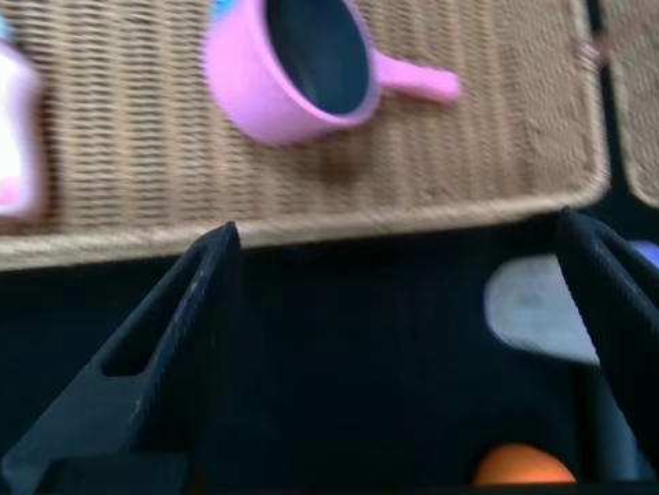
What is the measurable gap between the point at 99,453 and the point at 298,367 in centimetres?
22.2

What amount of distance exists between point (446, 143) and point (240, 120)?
0.496 feet

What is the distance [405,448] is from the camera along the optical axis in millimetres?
288

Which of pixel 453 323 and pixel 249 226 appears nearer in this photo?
pixel 249 226

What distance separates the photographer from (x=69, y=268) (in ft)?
0.86

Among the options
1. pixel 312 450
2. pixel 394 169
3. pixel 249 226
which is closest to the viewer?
pixel 249 226

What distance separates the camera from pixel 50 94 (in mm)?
265

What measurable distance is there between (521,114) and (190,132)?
238mm

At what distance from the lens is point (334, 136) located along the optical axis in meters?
0.30

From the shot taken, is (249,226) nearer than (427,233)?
Yes

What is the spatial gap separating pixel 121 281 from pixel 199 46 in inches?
6.04

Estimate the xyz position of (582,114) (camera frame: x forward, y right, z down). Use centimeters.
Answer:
(27.4, 16.4, -8.6)

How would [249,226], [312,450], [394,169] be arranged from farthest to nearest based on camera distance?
[394,169] > [312,450] > [249,226]

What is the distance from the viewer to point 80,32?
27.2 centimetres

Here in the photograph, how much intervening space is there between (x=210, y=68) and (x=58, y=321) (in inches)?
6.39

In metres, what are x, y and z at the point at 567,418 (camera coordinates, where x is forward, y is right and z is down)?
(0.312, 0.175, 0.126)

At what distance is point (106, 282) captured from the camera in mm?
264

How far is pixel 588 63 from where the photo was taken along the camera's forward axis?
270 millimetres

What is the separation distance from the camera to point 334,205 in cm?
29.4

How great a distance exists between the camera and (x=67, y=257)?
24.7 centimetres

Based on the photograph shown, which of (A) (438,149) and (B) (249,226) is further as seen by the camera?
(A) (438,149)

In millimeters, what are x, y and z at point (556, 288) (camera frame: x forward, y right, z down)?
(235, 125, 22)

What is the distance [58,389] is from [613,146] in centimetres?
42.1
